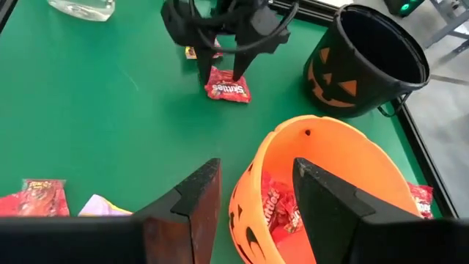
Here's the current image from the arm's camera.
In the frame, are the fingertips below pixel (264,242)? No.
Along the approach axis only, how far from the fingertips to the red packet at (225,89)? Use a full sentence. In the gripper's forward direction, the gap from the tips to the red packet at (225,89) measures 29.0 cm.
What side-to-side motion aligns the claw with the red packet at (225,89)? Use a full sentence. Measured left/right from the fingertips, the red packet at (225,89) sits 2.5 cm to the left.
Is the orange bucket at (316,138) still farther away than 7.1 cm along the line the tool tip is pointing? Yes.
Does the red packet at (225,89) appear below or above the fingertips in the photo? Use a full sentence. In the photo, the red packet at (225,89) is above the fingertips.
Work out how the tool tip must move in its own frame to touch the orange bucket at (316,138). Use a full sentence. The TCP reaches the orange bucket at (316,138) after a tool-frame translation of 8.4 cm to the right, 4.8 cm down and 15.7 cm forward.
